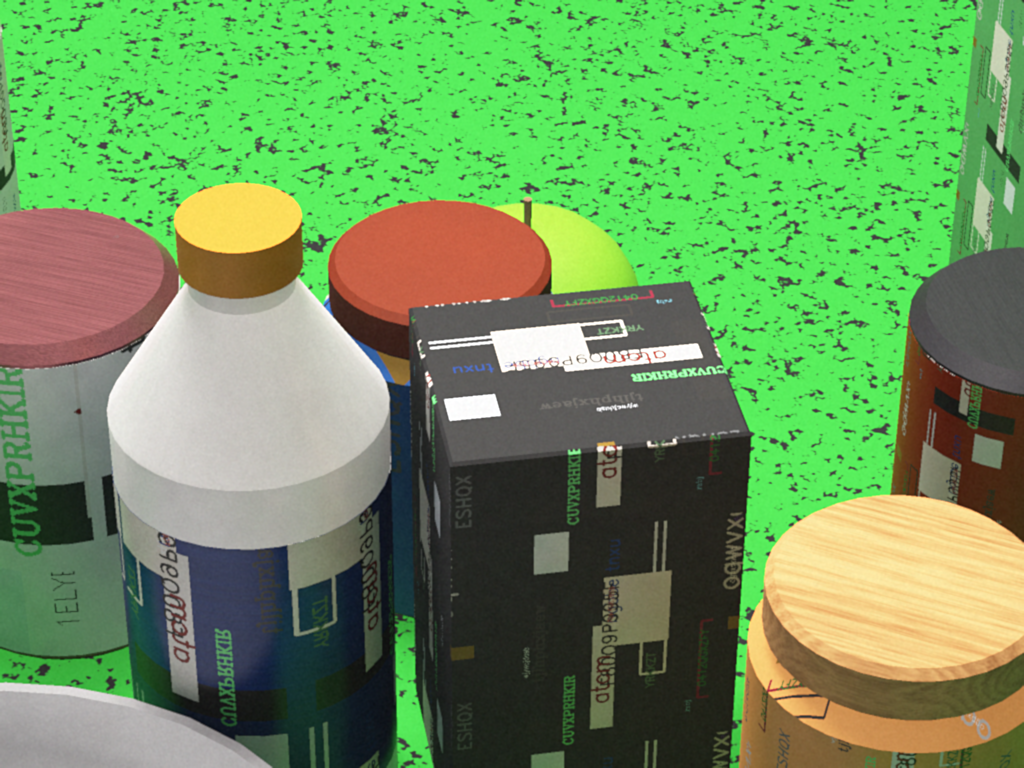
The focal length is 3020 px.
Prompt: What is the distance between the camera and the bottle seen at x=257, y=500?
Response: I'd say 71.9 cm.

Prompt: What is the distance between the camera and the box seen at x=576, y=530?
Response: I'd say 73.5 cm.

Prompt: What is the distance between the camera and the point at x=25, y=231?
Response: I'd say 83.5 cm.

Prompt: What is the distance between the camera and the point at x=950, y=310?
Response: I'd say 78.5 cm.

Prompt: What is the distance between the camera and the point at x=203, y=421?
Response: I'd say 71.7 cm.

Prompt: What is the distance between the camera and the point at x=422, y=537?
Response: I'd say 79.1 cm.

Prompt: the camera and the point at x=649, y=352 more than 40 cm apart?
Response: yes

